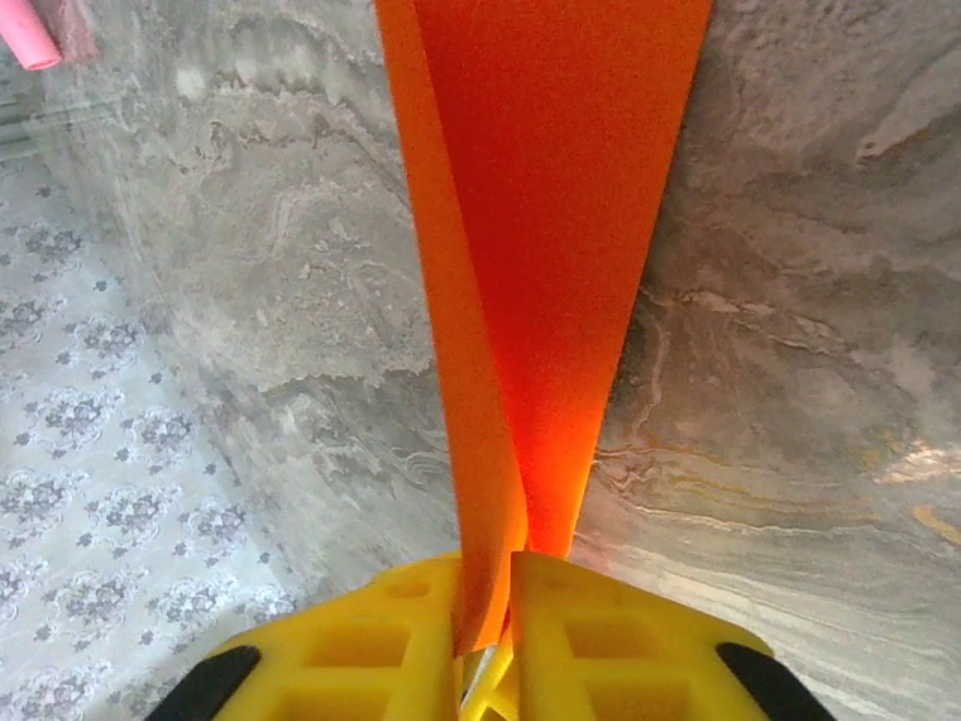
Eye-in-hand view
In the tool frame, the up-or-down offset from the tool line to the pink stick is 8.7 centimeters up.
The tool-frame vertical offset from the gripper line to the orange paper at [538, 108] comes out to 6.8 centimeters up.
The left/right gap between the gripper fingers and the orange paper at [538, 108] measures 0.9 centimeters to the right.
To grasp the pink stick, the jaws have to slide left.
